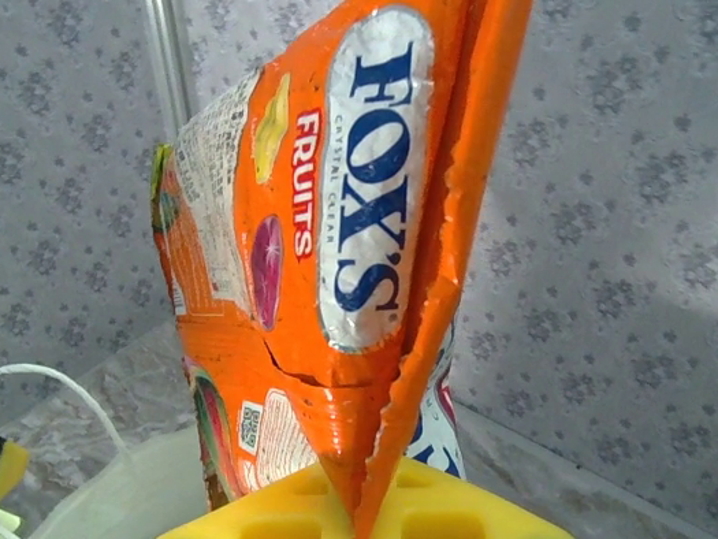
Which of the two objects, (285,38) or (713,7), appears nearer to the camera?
(713,7)

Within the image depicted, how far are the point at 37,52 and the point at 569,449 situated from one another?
2.532ft

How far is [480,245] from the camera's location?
0.59m

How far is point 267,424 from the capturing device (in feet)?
0.39

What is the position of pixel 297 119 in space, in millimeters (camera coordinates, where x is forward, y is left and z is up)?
(79, 9, 22)

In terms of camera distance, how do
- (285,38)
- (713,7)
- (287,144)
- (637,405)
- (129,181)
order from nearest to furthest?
1. (287,144)
2. (713,7)
3. (637,405)
4. (285,38)
5. (129,181)

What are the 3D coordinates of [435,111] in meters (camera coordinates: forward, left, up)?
(0.064, -0.009, 0.019)

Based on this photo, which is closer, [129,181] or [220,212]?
[220,212]

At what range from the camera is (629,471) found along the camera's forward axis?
608 mm

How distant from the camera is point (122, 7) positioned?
0.65m

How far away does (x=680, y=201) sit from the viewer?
45.0 centimetres

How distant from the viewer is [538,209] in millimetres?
529

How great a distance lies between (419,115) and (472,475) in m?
0.62

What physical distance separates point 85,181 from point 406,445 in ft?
2.41

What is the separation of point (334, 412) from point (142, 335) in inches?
34.35

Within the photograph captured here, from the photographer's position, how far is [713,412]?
516 millimetres

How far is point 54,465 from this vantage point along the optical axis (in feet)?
2.01

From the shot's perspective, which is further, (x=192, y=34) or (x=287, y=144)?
(x=192, y=34)

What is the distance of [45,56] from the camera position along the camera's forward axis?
1.976 feet

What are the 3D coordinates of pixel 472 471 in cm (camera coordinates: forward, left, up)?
(62.0, -13.3, -23.7)

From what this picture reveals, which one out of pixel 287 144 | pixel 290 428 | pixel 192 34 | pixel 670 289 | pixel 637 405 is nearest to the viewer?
pixel 287 144

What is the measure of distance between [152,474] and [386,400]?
0.34m

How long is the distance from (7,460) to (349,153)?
0.30 metres
